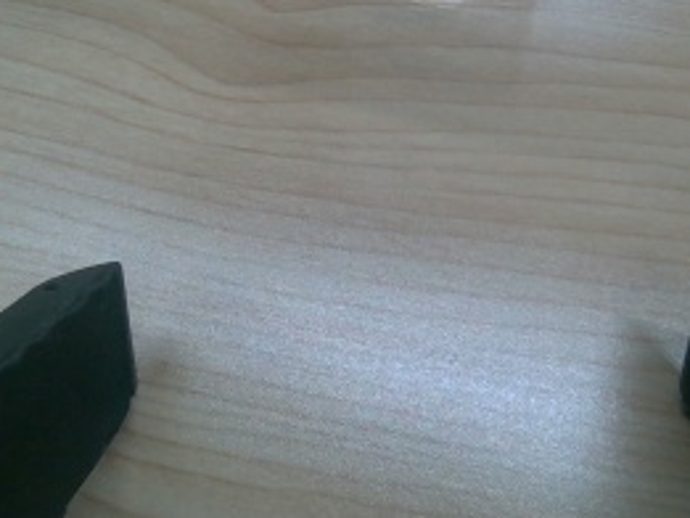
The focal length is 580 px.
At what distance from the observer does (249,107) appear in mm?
125

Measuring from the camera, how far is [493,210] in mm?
112

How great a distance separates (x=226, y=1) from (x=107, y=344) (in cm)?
9.7

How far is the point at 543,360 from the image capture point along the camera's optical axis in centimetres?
9.9

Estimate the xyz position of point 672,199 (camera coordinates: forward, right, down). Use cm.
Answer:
(11.3, 6.5, -1.2)

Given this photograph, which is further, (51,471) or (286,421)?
(286,421)

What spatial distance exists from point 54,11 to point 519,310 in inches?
5.09

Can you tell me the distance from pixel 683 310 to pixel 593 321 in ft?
0.055

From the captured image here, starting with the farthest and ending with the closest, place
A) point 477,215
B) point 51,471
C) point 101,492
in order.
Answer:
point 477,215
point 101,492
point 51,471

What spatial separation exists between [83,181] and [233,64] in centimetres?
4.2

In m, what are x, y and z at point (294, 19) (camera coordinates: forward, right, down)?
(0.137, -0.012, -0.057)

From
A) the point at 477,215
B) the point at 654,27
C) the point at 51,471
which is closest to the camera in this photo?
the point at 51,471

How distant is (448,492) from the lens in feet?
0.297

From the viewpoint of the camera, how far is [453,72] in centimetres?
12.8

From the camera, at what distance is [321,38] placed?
0.134 m

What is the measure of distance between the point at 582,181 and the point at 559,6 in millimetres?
50

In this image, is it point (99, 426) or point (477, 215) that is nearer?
point (99, 426)

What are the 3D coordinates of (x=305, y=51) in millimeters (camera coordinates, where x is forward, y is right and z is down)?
(132, -9, -48)

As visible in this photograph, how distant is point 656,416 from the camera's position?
0.310 ft

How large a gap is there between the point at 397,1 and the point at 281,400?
9.9cm

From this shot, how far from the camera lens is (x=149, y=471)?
9.3 cm

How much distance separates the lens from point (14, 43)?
0.135m

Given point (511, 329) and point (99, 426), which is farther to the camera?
point (511, 329)
